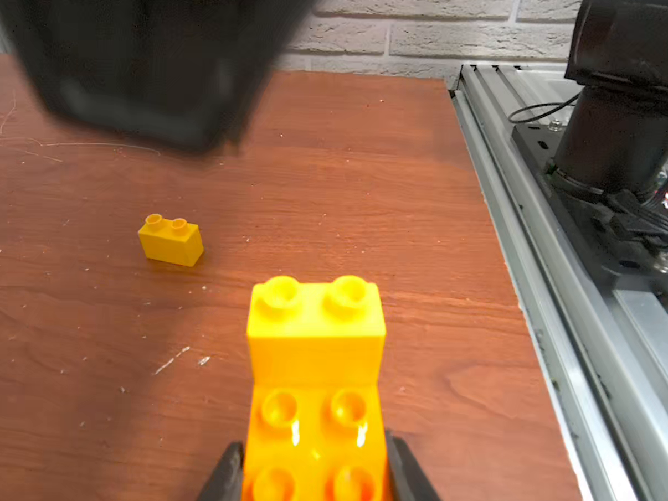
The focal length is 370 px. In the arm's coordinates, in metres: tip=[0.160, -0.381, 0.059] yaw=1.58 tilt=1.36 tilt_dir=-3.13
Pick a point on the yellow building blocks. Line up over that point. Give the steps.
Yellow building blocks: at (313, 480)
Where the gripper would land: (318, 451)
Offset right in the picture ≈ -0.001 m
Offset up in the picture ≈ -0.011 m
Picture right, in the arm's axes = (cos(yaw), sin(yaw)) = (cos(1.58), sin(1.58)) = (-0.009, 1.000)
Picture up, in the arm's axes = (-sin(yaw), cos(yaw)) = (-1.000, -0.009)
Move = offset right · picture right + offset up · picture up = -0.001 · (-0.009, 1.000) + (-0.011) · (-1.000, -0.009) = (0.011, -0.001) m
Goal = tip + move = (0.160, -0.381) + (0.011, -0.001) = (0.171, -0.382) m
Distance to move = √(0.011² + (-0.001)²) = 0.011 m
Already lined up (within 0.02 m)? 0.011 < 0.02, so yes
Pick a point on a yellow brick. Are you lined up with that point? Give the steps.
Yellow brick: at (315, 324)
Where the gripper would land: (318, 451)
Offset right in the picture ≈ -0.001 m
Offset up in the picture ≈ 0.011 m
Picture right, in the arm's axes = (cos(yaw), sin(yaw)) = (cos(1.58), sin(1.58)) = (-0.009, 1.000)
Picture up, in the arm's axes = (-sin(yaw), cos(yaw)) = (-1.000, -0.009)
Move = offset right · picture right + offset up · picture up = -0.001 · (-0.009, 1.000) + 0.011 · (-1.000, -0.009) = (-0.011, -0.001) m
Goal = tip + move = (0.160, -0.381) + (-0.011, -0.001) = (0.149, -0.382) m
Distance to move = √((-0.011)² + (-0.001)²) = 0.011 m
Lined up (within 0.02 m)? 0.011 < 0.02, so yes
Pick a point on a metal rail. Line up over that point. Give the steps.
Metal rail: at (601, 359)
Where the gripper would land: (318, 451)
Offset right in the picture ≈ 0.139 m
Offset up in the picture ≈ 0.065 m
Picture right, in the arm's axes = (cos(yaw), sin(yaw)) = (cos(1.58), sin(1.58)) = (-0.009, 1.000)
Picture up, in the arm's axes = (-sin(yaw), cos(yaw)) = (-1.000, -0.009)
Move = offset right · picture right + offset up · picture up = 0.139 · (-0.009, 1.000) + 0.065 · (-1.000, -0.009) = (-0.066, 0.138) m
Goal = tip + move = (0.160, -0.381) + (-0.066, 0.138) = (0.094, -0.243) m
Distance to move = √((-0.066)² + 0.138²) = 0.153 m
Already lined up (within 0.02 m)? 0.153 ≥ 0.02, so no
